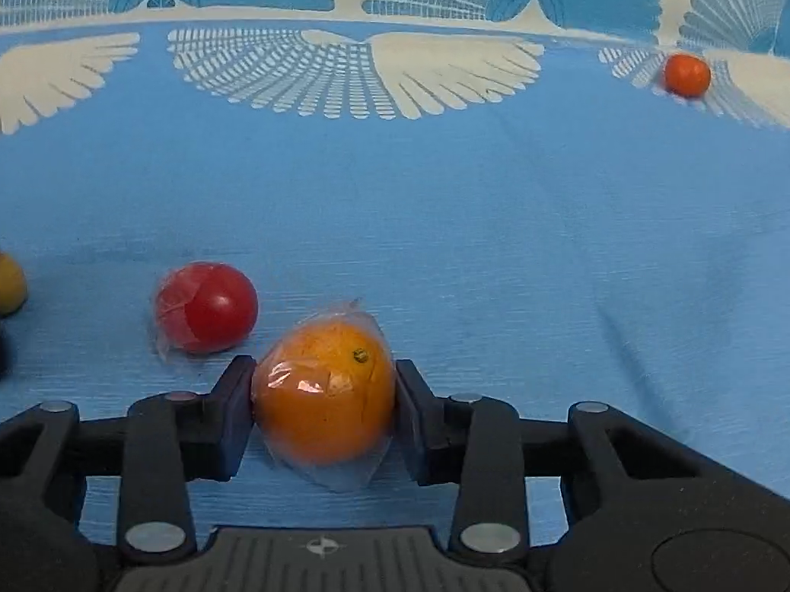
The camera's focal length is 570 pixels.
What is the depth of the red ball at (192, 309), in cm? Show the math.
Real span ~ 3.3 cm
Edges: (154, 309), (258, 309)
Span in pixels = 258 - 154 = 104 px
Distance from the camera = focal length * real span / span in pixels = 570 * 3.3 / 104 = 18.1 cm
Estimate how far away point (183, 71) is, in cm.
36.5
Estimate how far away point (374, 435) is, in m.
0.120
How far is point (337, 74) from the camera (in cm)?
35.4
